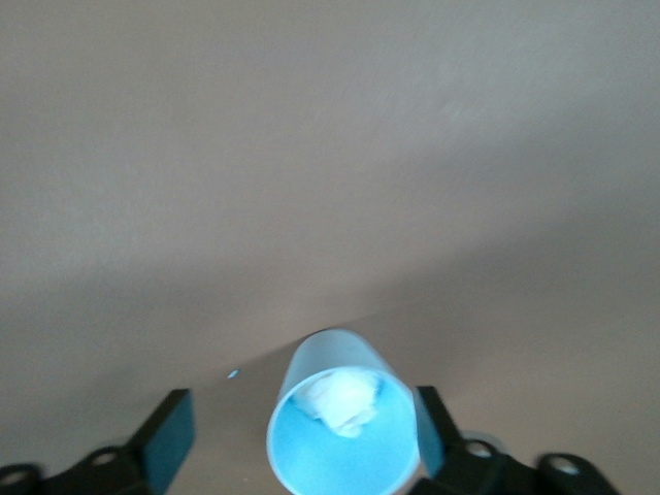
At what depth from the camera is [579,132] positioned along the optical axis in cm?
25.8

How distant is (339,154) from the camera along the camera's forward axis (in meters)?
0.248

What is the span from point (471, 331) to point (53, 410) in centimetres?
28.0

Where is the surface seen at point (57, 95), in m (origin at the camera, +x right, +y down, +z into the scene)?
(-0.159, -0.089, 0.228)

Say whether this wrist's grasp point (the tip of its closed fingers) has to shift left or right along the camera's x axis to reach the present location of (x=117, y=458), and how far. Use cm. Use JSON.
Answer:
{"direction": "left", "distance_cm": 4.6}

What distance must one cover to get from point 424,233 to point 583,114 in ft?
0.422

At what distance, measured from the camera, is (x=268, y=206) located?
249 millimetres

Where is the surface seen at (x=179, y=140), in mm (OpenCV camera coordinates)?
(-92, -65, 238)

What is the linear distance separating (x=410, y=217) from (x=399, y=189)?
0.019 meters

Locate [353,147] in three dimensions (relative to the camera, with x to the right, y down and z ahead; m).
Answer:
(0.013, -0.063, 0.248)

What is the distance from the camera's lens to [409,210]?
10.12 inches

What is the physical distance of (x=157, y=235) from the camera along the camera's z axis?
0.802 feet

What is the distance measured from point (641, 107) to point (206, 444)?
0.365 metres

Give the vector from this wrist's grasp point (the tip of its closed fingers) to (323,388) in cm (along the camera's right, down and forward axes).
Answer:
(0.5, 2.1, 6.9)

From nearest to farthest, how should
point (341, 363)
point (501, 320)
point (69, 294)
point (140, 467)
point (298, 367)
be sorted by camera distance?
1. point (140, 467)
2. point (341, 363)
3. point (298, 367)
4. point (69, 294)
5. point (501, 320)

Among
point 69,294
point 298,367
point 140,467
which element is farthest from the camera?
point 69,294

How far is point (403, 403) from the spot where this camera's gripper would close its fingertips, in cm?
7.5

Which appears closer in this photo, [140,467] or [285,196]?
[140,467]

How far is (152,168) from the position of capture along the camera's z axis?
0.239 meters

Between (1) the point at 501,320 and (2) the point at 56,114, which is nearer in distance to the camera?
(2) the point at 56,114

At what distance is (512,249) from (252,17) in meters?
0.218

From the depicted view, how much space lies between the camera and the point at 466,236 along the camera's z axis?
0.862 ft

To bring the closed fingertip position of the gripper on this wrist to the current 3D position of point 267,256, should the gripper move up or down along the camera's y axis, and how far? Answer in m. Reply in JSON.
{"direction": "up", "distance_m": 0.055}

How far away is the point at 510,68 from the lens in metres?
0.249

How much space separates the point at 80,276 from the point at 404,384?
0.724ft

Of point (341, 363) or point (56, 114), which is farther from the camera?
point (56, 114)

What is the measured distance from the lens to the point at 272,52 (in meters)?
0.236
